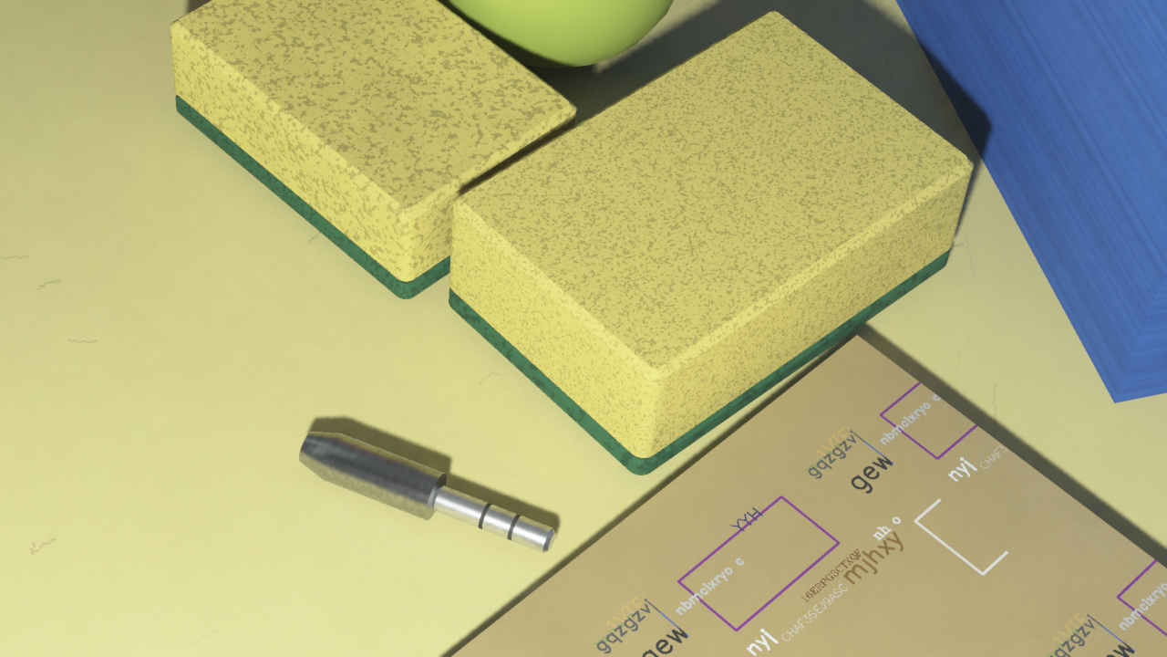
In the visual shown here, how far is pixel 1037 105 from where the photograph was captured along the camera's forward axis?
0.633 meters

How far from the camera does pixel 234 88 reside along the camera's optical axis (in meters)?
0.629

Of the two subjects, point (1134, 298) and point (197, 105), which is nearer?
point (1134, 298)

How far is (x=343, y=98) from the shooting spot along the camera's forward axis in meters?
0.624

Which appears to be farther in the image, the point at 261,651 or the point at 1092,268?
the point at 1092,268

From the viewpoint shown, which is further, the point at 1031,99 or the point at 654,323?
the point at 1031,99

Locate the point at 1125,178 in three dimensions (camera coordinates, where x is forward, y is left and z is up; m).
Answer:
(0.592, -0.132, 0.036)

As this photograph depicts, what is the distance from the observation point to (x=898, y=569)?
22.44 inches

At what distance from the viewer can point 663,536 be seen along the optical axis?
0.572 metres

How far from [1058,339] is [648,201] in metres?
0.117

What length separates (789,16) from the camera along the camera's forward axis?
0.705 m

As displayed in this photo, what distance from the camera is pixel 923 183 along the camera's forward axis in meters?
0.609

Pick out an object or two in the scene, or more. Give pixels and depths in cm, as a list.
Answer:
- plug (412, 487): 57.3 cm

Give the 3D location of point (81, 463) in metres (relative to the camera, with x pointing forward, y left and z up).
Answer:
(0.585, 0.120, -0.032)

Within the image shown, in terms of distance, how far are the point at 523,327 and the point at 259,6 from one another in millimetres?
120

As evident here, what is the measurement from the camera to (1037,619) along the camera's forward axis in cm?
56.4

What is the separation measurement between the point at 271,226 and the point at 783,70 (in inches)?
5.50

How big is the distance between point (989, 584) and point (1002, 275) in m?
0.107
